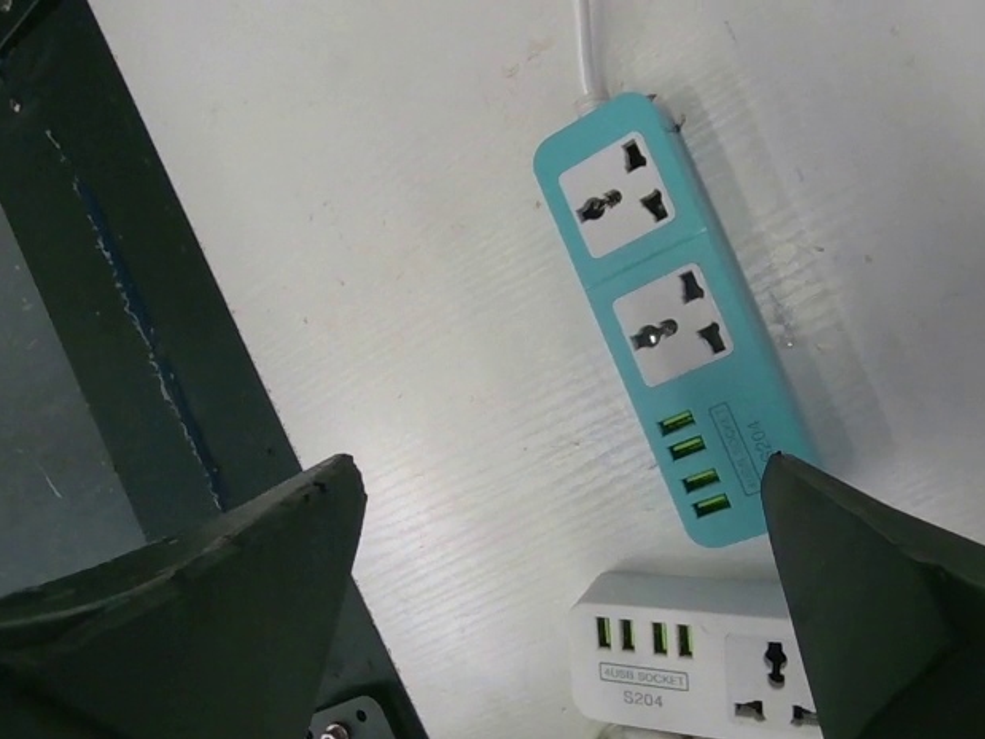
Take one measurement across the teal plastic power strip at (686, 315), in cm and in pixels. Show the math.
Actual size ≈ 5.2 cm
Edges: (610, 348), (747, 290)
Size in the image = √((747 − 610)² + (348 − 290)²) = 149 px
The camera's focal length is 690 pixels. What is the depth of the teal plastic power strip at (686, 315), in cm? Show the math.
Depth = focal length × actual size ÷ size in the image = 690 × 5.2 ÷ 149 = 24.1 cm
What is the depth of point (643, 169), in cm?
23.4
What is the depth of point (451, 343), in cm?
30.4
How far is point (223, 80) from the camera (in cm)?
33.8
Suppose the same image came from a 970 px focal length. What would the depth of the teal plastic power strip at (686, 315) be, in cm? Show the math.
Depth = focal length × actual size ÷ size in the image = 970 × 5.2 ÷ 149 = 33.9 cm
